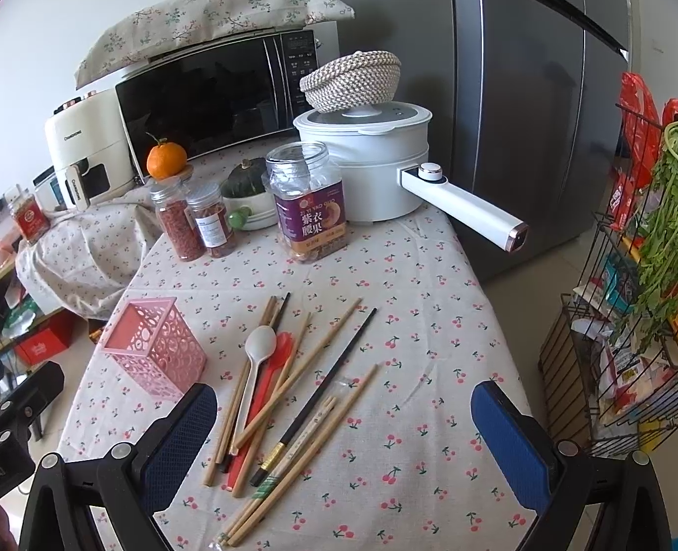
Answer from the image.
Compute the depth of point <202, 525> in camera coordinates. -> About 18.8 centimeters.
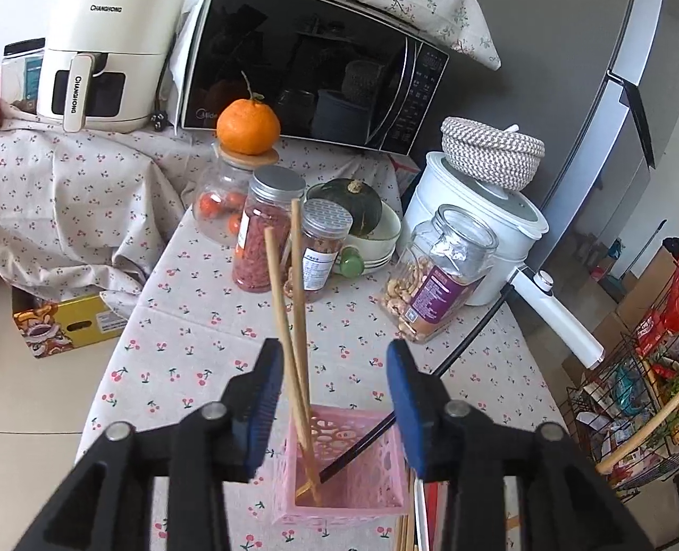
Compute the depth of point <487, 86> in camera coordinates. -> About 61.3 centimeters.
